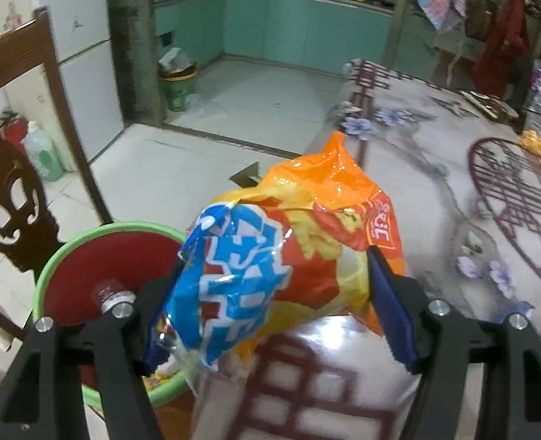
What distance separates the green trash bin at (x=61, y=272) from the camera? Measure in centimeters.
31.9 centimeters
How far away from the viewer does the surface at (x=247, y=103) sit? Measure in centimeters.
195.7 centimeters
i need the depth for the surface at (x=133, y=80)
Measure in centimeters.
152.1 centimeters
Estimate the camera's range to the surface at (x=66, y=41). Measure in centimeters.
92.6 centimeters
Could you figure out which of the surface at (x=327, y=175) and the surface at (x=150, y=111) is farther away?
the surface at (x=150, y=111)
